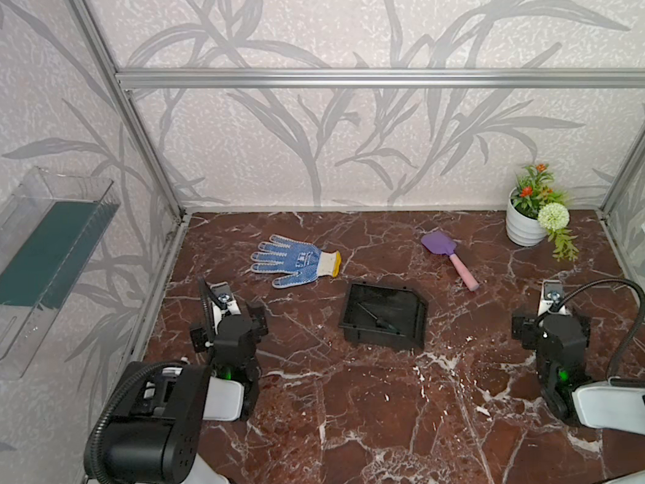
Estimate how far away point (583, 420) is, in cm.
66.1
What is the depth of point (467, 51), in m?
0.948
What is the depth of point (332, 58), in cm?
95.0
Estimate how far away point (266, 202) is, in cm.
126.1
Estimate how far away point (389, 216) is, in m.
1.227
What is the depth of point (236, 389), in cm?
69.0
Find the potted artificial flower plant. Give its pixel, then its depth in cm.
(539, 211), 103.7 cm
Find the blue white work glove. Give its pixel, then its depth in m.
(298, 263), 1.117 m
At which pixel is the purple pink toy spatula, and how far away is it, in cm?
(435, 240), 116.9 cm
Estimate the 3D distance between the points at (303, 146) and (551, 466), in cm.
87.6
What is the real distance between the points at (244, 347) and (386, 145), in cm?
62.3
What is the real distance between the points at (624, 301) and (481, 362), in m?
0.394
